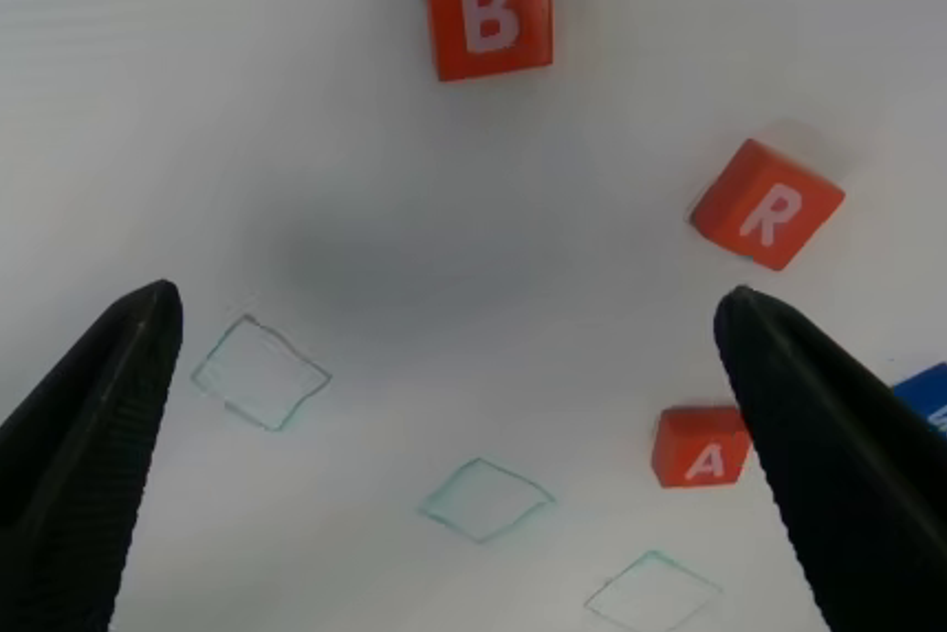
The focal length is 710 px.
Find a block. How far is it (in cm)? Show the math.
Location: (769, 201)
Edge pixels: (716, 181), (812, 234)
Size in pixels = √((812 − 716)² + (234 − 181)²) = 110 px
Actual size ≈ 3.2 cm
Depth = focal length × actual size ÷ size in pixels = 710 × 3.2 ÷ 110 = 20.7 cm
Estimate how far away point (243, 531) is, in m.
0.304
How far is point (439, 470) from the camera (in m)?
0.288
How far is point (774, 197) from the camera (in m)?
0.204
